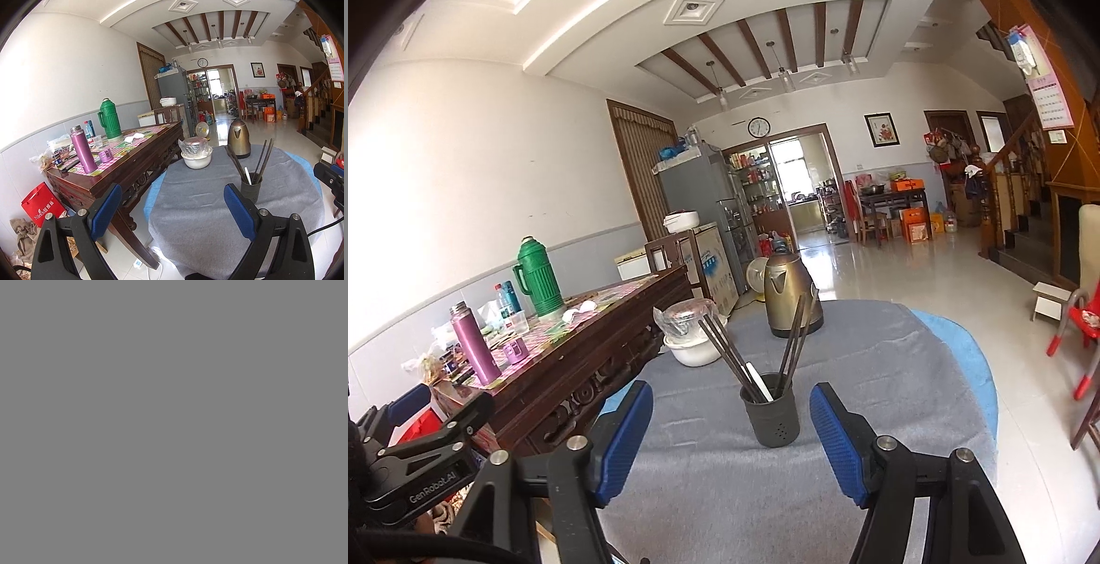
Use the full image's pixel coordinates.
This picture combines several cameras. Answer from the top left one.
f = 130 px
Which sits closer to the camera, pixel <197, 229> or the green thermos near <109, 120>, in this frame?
pixel <197, 229>
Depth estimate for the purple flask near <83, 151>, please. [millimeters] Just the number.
419
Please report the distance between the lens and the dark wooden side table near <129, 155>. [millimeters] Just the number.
546
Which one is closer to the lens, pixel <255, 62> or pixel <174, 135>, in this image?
pixel <174, 135>
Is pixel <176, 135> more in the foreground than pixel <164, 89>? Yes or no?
yes
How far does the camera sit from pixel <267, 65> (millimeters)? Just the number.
2978
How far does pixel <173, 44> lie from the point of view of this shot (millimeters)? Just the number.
2989
